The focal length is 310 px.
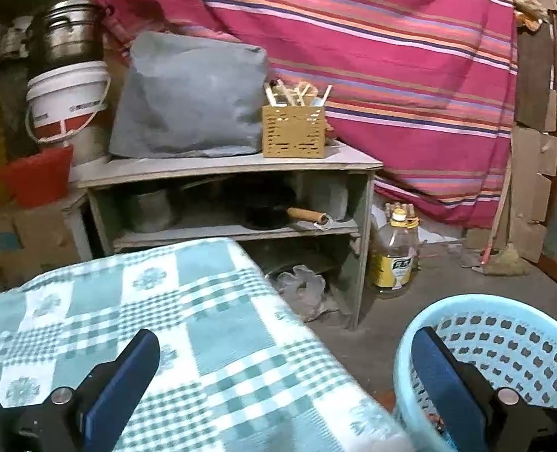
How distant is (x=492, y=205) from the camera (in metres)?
1.33

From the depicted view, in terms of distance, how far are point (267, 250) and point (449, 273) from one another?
87.1 cm

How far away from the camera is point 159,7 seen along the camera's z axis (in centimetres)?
81.3

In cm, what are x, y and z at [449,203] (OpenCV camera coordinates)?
(79.4, -11.4, 128.7)

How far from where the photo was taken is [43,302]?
0.33m

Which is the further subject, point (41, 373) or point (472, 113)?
point (472, 113)

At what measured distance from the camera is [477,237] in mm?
1406

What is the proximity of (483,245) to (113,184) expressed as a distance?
1668 mm

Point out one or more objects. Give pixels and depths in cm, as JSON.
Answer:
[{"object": "checked tabletop", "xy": [58, 327], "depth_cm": 29.6}, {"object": "oil bottle", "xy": [394, 252], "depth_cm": 107.9}]

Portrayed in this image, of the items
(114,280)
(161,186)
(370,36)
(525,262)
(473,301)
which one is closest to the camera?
(473,301)

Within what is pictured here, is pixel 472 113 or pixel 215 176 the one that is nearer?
pixel 215 176

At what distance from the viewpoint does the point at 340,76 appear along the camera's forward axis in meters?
0.98

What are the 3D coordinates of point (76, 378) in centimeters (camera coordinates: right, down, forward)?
(-20.3, 14.8, 23.2)

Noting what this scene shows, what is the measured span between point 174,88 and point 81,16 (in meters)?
0.45

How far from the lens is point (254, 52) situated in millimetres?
714

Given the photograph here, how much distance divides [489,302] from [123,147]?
0.99 m

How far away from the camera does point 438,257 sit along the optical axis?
1409 millimetres

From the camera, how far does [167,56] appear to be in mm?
706
